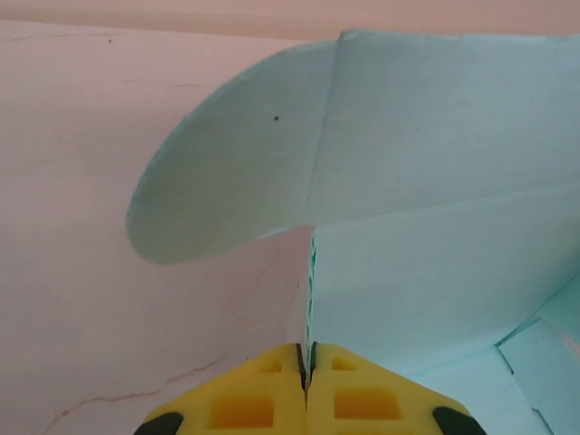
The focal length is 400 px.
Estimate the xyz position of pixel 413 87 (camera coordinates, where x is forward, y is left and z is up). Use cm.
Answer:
(7.7, -2.4, 2.5)

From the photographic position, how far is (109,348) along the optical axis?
19.4 centimetres

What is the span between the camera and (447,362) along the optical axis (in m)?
0.216

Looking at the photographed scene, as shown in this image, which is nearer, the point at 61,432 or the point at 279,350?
the point at 279,350

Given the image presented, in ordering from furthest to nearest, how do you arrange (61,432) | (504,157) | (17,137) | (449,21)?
(449,21) > (17,137) > (61,432) > (504,157)

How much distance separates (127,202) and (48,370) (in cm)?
9.8

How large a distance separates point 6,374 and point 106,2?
0.284m

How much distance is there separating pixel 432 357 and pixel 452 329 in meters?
0.029

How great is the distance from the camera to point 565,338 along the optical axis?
19.3 cm

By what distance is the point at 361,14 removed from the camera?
37.0cm

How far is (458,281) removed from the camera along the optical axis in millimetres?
148

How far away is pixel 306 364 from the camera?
8.1 cm

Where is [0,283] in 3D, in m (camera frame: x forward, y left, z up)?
(0.202, 0.144, -0.033)

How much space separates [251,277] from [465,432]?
0.177 meters

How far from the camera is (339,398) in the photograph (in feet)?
0.230

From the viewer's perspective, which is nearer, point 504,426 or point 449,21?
point 504,426

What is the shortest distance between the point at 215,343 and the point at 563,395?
6.98 inches

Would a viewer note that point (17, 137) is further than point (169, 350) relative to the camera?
Yes

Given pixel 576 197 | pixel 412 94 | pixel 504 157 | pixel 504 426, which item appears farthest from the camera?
pixel 504 426

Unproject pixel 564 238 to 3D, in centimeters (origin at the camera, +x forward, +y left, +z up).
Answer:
(14.8, -10.4, -0.8)

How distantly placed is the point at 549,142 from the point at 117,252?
20.6cm

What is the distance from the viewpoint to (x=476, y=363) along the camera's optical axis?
219mm

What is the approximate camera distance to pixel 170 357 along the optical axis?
0.196m
